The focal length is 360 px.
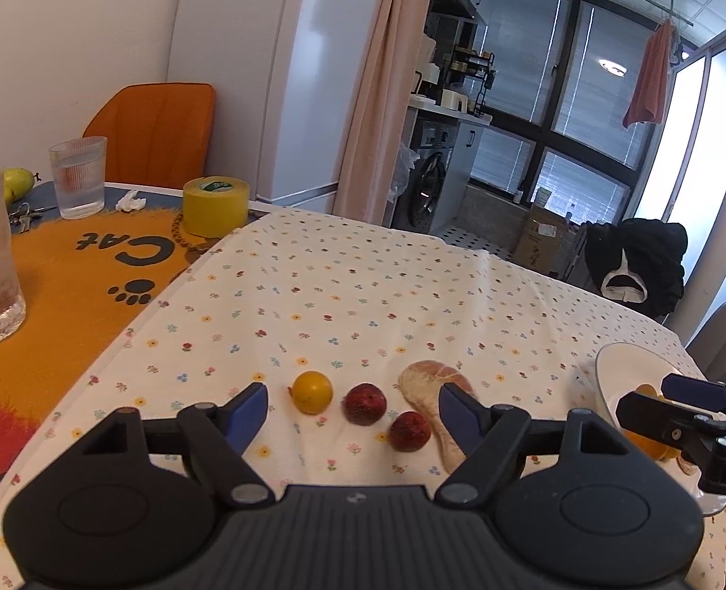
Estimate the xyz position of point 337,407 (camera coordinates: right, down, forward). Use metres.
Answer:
(-0.016, 0.071, 0.219)

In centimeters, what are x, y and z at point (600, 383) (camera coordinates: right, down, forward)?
(20.1, 7.3, 24.8)

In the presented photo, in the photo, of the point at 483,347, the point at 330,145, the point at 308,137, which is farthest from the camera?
the point at 330,145

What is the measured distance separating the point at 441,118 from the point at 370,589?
1.862 meters

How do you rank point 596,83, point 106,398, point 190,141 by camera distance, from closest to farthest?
point 106,398
point 190,141
point 596,83

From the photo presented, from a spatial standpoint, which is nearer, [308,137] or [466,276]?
[466,276]

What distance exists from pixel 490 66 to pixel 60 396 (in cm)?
288.6

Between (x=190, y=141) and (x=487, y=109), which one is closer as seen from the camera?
(x=190, y=141)

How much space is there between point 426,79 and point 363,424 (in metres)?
2.018

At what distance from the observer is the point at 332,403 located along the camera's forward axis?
8.71 inches

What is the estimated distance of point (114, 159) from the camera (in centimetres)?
80.9

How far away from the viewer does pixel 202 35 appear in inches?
29.72

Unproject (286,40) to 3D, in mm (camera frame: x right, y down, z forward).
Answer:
(-175, -600, 673)

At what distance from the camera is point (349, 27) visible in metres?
0.798

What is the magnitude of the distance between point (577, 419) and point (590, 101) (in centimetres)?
286.2

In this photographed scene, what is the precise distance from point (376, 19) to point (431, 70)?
1026 millimetres

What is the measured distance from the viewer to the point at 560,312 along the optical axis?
0.402m

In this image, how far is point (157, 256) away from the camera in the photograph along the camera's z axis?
1.055 ft

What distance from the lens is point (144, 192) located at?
1.421 ft

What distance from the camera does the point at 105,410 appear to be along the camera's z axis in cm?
16.5

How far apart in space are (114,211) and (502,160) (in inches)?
107.51

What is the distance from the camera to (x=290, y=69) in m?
0.715

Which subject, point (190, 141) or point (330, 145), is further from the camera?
point (330, 145)
